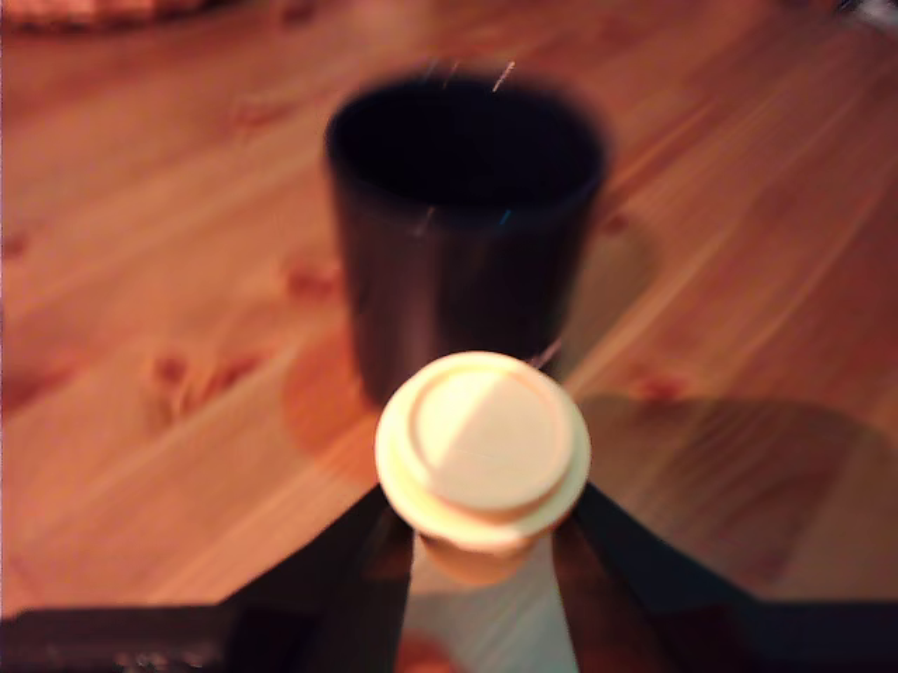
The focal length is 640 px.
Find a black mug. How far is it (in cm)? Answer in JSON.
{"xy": [469, 175], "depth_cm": 23.3}
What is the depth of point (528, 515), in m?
0.099
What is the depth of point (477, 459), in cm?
10.1
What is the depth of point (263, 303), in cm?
27.0
